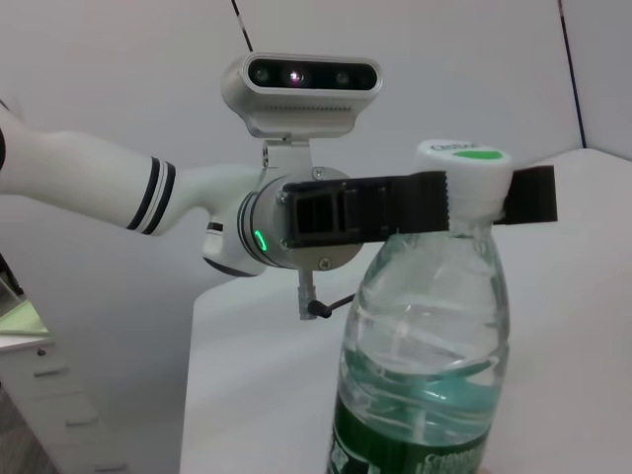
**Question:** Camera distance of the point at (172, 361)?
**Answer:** Somewhere near 900 mm.

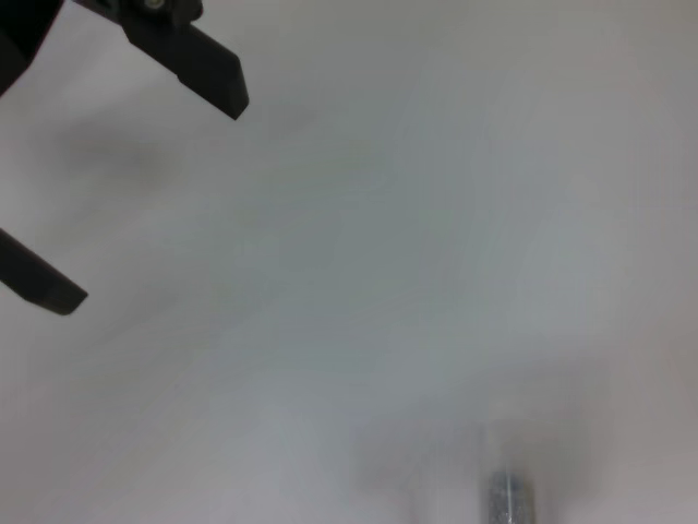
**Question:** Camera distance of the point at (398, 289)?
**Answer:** Somewhere near 232 mm.

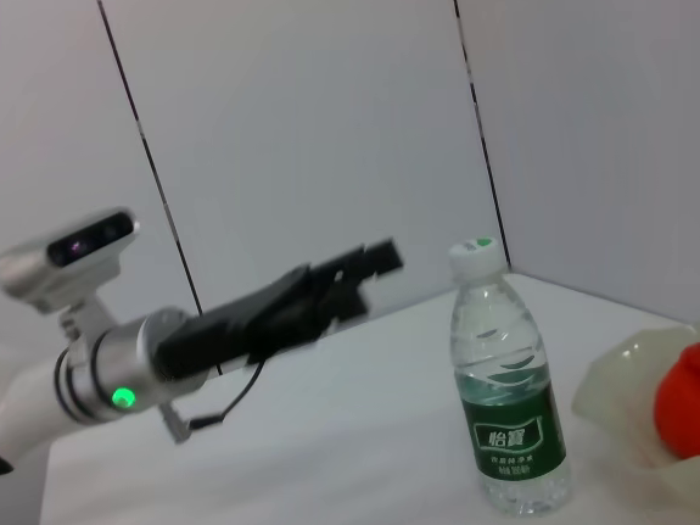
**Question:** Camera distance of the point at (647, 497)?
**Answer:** Somewhere near 467 mm.

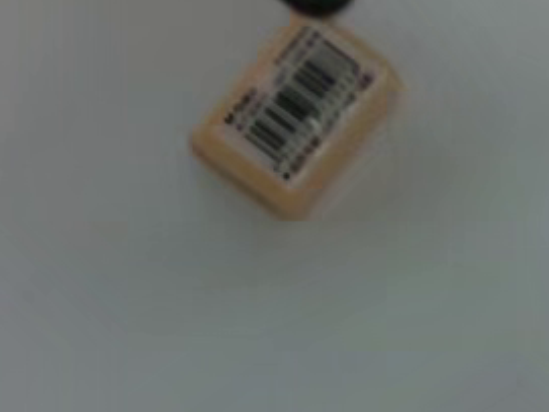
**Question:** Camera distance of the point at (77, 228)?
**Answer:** Somewhere near 221 mm.

